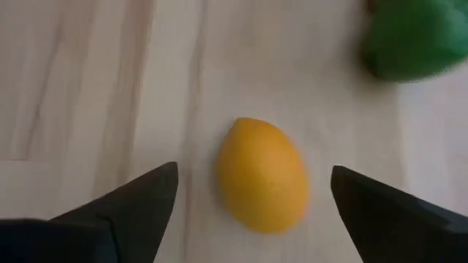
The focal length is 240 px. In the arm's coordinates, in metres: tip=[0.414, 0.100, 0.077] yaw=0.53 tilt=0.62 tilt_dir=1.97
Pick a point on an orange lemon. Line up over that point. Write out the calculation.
Orange lemon: at (262, 174)
Going straight down, the gripper lands at: (248, 177)
Offset right in the picture ≈ 0.008 m
Offset up in the picture ≈ 0.002 m
Picture right, in the arm's axes = (cos(yaw), sin(yaw)) = (cos(0.53), sin(0.53)) = (0.863, 0.506)
Picture up, in the arm's axes = (-sin(yaw), cos(yaw)) = (-0.506, 0.863)
Move = offset right * picture right + offset up * picture up = 0.008 * (0.863, 0.506) + 0.002 * (-0.506, 0.863) = (0.006, 0.006) m
Target = tip + move = (0.414, 0.100) + (0.006, 0.006) = (0.420, 0.106) m
Length of the move = sqrt(0.006^2 + 0.006^2) = 0.008 m
Lined up before the move (within 0.02 m)? 0.008 < 0.02, so yes
